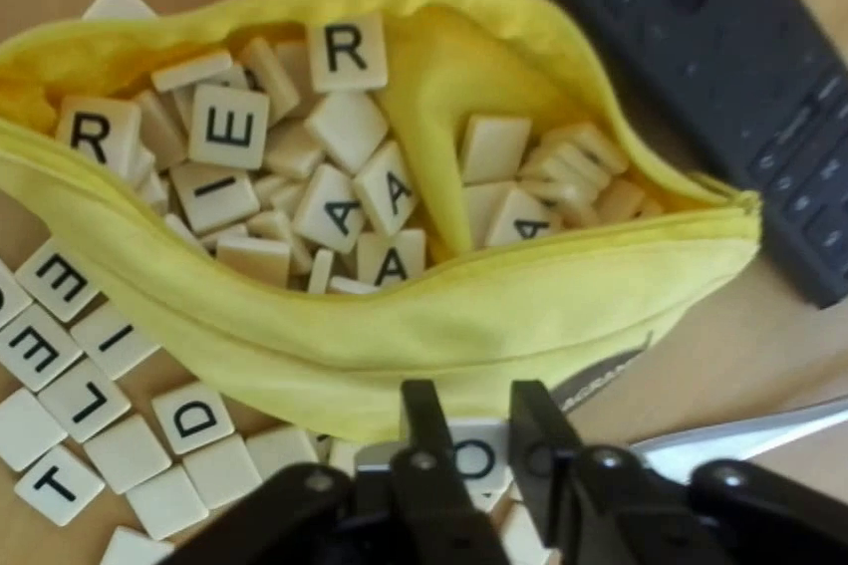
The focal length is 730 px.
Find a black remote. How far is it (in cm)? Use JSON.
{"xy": [789, 126], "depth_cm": 20.6}
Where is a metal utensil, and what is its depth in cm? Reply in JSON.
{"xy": [789, 435], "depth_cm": 25.3}
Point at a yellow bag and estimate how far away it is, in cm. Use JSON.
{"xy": [492, 345], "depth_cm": 18.1}
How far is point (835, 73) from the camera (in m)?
0.205
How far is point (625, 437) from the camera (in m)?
0.248
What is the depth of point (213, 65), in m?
0.174
